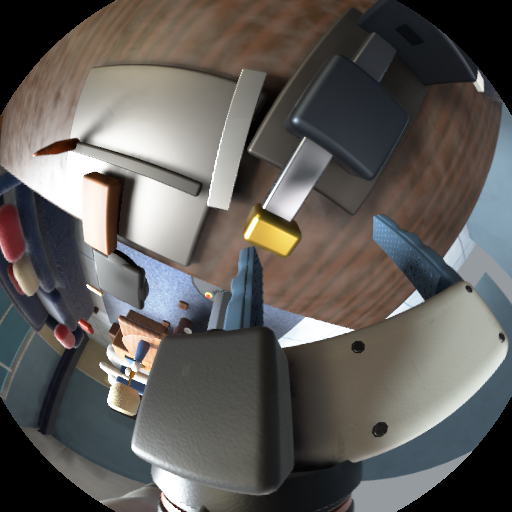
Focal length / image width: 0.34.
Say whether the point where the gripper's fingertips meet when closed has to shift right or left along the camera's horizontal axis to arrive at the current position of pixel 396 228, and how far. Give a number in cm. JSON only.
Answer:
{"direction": "right", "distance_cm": 9.3}

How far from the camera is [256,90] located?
13.1 centimetres

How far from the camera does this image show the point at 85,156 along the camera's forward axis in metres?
0.154

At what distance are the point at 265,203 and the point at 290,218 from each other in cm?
2.9

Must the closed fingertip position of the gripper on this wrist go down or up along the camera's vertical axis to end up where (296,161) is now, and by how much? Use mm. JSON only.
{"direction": "up", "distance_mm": 84}

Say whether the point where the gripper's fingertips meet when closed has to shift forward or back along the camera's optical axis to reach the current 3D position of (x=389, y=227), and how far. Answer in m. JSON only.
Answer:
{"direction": "back", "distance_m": 0.042}

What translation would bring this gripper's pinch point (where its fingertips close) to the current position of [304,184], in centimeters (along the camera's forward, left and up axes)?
(1.3, -4.2, 6.7)

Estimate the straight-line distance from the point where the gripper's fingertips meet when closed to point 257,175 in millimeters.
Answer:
124

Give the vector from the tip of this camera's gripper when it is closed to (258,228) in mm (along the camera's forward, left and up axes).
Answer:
(20, 0, 25)

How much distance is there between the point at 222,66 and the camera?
0.121 metres

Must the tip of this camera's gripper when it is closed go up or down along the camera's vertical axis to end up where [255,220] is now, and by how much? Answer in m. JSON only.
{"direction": "up", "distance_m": 0.032}

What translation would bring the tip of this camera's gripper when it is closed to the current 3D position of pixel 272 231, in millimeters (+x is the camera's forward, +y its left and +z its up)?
(21, -12, 23)

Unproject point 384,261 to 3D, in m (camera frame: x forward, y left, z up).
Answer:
(0.277, -0.248, -0.011)

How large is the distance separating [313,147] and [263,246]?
105 mm

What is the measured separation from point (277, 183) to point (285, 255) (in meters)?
0.070

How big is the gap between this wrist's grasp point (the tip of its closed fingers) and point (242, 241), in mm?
128

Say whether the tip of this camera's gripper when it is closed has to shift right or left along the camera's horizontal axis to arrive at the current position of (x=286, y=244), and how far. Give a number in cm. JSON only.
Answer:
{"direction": "right", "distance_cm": 2.6}

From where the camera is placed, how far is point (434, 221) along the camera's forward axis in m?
0.220

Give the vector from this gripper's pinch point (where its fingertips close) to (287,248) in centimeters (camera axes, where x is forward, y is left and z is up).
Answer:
(3.1, -2.8, 0.8)

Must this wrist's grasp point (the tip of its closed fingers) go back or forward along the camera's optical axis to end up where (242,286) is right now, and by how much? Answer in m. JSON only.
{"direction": "back", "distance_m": 0.041}
